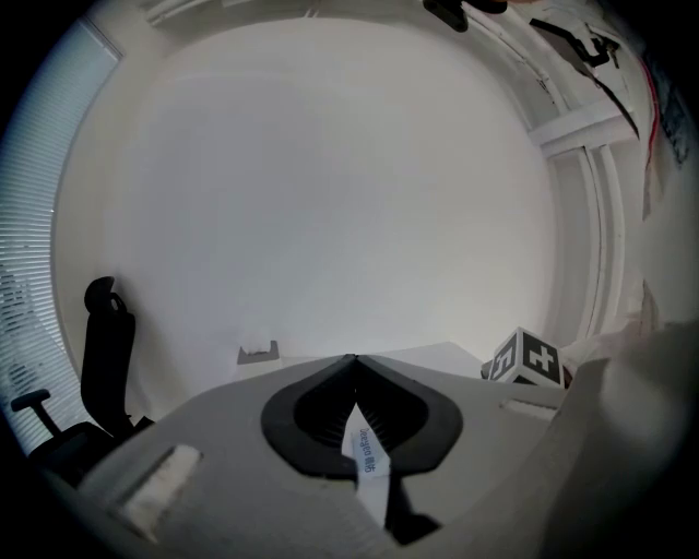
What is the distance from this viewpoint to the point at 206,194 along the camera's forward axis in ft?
1.295

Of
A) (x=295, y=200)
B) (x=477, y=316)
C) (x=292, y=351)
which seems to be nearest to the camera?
(x=295, y=200)

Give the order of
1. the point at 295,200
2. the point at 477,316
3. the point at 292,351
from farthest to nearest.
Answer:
the point at 477,316 → the point at 292,351 → the point at 295,200

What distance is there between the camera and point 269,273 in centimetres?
46.6

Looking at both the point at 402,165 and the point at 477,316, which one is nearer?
the point at 402,165

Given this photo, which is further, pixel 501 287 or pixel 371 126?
pixel 501 287

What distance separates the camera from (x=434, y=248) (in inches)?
21.19

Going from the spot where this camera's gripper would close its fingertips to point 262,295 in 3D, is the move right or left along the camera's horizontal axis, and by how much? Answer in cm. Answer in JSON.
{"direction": "left", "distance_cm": 28.5}

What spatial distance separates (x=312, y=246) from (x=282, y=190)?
0.640 ft

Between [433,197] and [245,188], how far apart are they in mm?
619

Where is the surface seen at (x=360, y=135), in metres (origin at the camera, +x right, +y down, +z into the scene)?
(0.028, -0.469, 0.452)

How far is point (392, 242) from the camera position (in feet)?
1.681

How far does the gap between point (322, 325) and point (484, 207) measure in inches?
31.26

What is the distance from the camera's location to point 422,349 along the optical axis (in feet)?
2.021

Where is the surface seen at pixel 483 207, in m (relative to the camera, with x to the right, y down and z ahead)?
(0.548, -0.288, 0.557)

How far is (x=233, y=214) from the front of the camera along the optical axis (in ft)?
1.386

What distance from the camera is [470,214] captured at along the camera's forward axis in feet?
1.801

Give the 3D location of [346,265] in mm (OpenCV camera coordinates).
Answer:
(-17, -33, 500)

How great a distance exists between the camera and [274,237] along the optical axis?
1.493ft

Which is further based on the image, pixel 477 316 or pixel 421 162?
pixel 477 316

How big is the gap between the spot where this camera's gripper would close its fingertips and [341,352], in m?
0.484

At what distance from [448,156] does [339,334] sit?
0.786 metres

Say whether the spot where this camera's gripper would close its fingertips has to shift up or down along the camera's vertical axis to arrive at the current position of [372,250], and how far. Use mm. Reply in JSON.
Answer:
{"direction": "up", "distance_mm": 134}

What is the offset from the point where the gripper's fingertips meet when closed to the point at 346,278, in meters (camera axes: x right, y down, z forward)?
(-0.025, -0.046, 0.396)

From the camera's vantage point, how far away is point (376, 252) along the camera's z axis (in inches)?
20.02

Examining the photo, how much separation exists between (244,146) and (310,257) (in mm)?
437

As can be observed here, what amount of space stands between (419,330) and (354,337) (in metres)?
0.246
